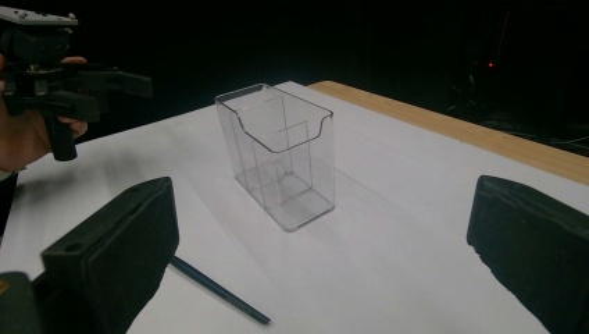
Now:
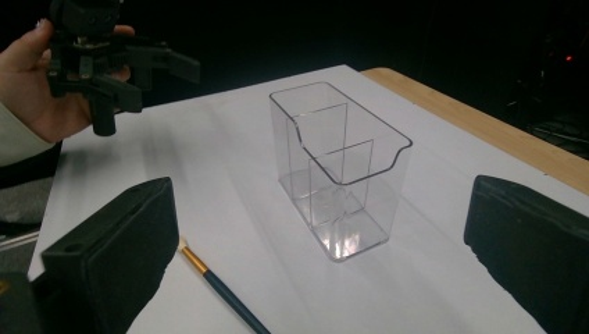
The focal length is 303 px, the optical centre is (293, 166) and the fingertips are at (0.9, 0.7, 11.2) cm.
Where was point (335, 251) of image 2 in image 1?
[287, 223]
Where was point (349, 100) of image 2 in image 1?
[283, 93]
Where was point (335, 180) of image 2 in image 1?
[272, 150]
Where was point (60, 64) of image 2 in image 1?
[15, 87]
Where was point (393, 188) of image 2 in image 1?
[329, 163]
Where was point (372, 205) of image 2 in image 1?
[319, 184]
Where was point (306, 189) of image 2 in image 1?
[257, 180]
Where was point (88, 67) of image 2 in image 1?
[43, 87]
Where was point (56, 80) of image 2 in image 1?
[12, 99]
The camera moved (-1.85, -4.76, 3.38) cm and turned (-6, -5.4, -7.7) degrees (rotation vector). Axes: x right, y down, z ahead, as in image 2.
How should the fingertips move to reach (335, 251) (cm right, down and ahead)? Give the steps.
In image 1: (287, 223)
Lens distortion: small
With the camera's turn undone = (287, 223) rotated by (6, 5.4, 7.7) degrees = (310, 191)
Disparity in y = 191 - 251 = -60 px
Pixels from centre = 191 - 166 = 25 px
Depth = (focal length · move down - pixels from centre · move ahead) / disparity = (303 · (-4.76) - 25 · 3.38) / (-60) = (-1442.28 - 84.5) / (-60) = -1526.78 / (-60) = 25.4 cm
Right of the camera = (x - centre x) · depth / focal length = (335 - 293) · 25.4 / 303 = 3.5 cm
Down from the camera = (y - centre y) · depth / focal length = (251 - 166) · 25.4 / 303 = 7.1 cm
Offset = (right, down, depth) - fingertips = (3.5, 7.1, 25.4) - (0.9, 0.7, 11.2) = (2.6, 6.4, 14.2) cm
Would closing now pinch that exact spot? no
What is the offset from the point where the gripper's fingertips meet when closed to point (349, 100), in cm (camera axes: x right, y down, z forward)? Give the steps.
In image 1: (283, 93)
Lens distortion: small
With the camera's turn undone = (283, 93) rotated by (6, 5.4, 7.7) degrees = (324, 59)
Disparity in y = 59 - 100 = -41 px
Pixels from centre = 59 - 166 = -107 px
Depth = (focal length · move down - pixels from centre · move ahead) / disparity = (303 · (-4.76) - (-107) · 3.38) / (-41) = (-1442.28 - (-361.66)) / (-41) = -1080.62 / (-41) = 26.4 cm
Right of the camera = (x - centre x) · depth / focal length = (349 - 293) · 26.4 / 303 = 4.9 cm
Down from the camera = (y - centre y) · depth / focal length = (100 - 166) · 26.4 / 303 = -5.8 cm
Offset = (right, down, depth) - fingertips = (4.9, -5.8, 26.4) - (0.9, 0.7, 11.2) = (4.0, -6.5, 15.2) cm
Would closing now pinch that exact spot? no
